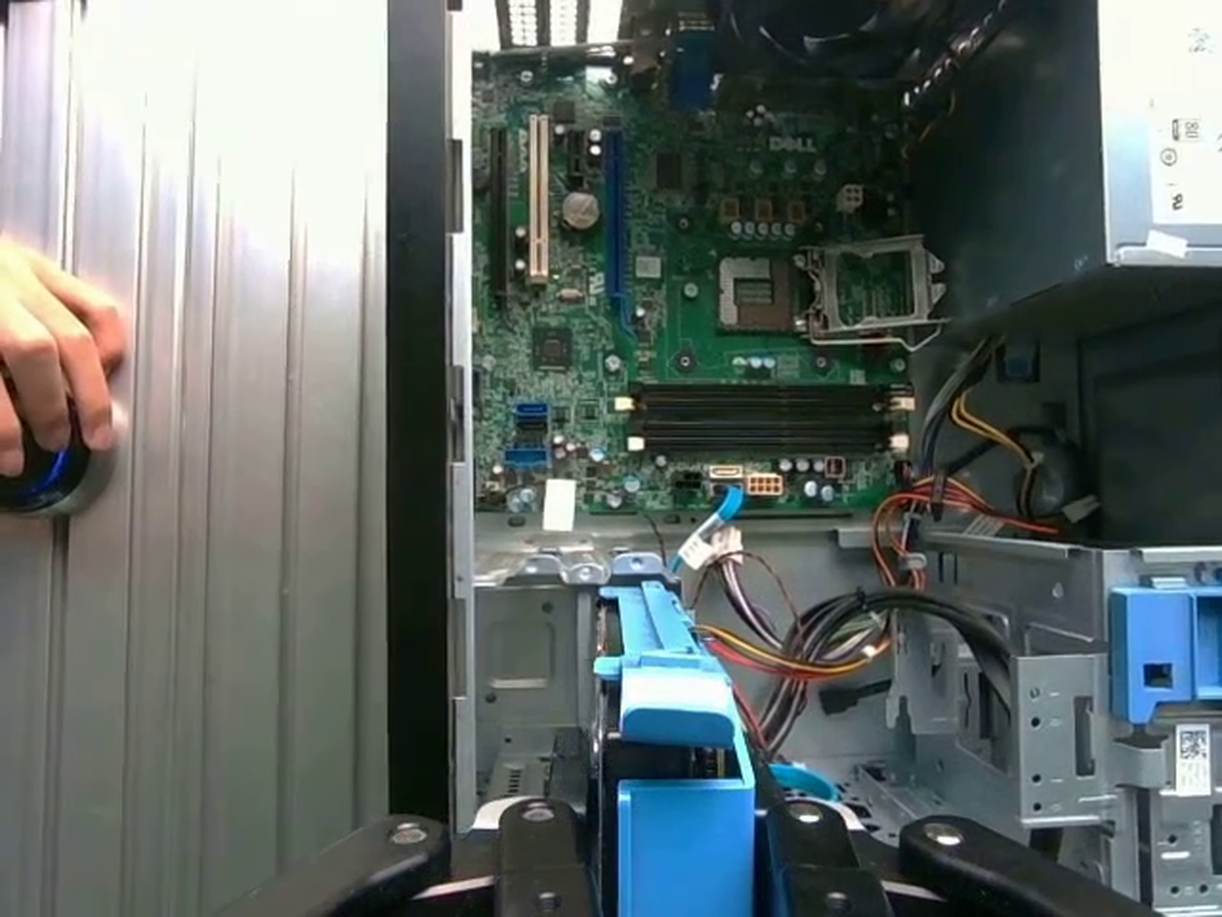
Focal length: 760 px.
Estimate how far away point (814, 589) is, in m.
0.420
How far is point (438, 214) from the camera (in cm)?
24.0
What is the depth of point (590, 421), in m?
0.400
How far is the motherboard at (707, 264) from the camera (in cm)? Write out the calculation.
Real size ≈ 22.3 cm
Edges: (707, 96), (707, 507)
Size in pixels = 507 - 96 = 411 px
Depth = focal length × real size / size in pixels = 760 × 22.3 / 411 = 41.2 cm
